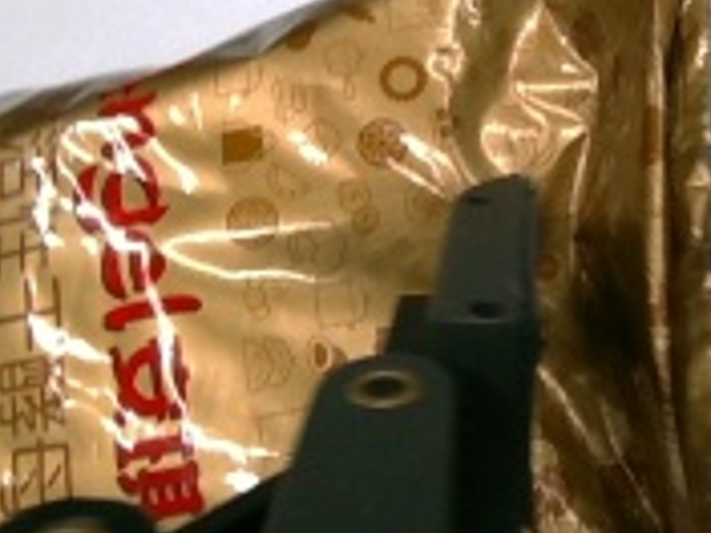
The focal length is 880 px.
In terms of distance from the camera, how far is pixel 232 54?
0.397ft

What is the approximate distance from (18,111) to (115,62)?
0.169 feet

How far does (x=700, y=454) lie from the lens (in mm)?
71

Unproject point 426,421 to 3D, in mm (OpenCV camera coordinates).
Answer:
(5, 11, 66)

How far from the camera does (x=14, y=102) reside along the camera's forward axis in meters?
0.14

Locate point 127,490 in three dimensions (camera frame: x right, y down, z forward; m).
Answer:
(-0.025, 0.025, 0.108)

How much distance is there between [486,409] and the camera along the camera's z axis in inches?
2.82

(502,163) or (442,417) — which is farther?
(502,163)

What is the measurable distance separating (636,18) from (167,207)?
0.207ft

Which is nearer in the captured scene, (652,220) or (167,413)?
(652,220)

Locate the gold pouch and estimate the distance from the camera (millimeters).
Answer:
(284, 268), 110 millimeters

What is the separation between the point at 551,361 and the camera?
3.26 inches

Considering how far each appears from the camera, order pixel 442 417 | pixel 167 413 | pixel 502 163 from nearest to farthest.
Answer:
pixel 442 417 < pixel 502 163 < pixel 167 413

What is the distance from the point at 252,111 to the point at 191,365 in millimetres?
32

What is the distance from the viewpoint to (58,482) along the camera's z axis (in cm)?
11.2

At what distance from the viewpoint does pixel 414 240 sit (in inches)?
3.65

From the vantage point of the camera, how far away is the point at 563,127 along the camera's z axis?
0.283 feet
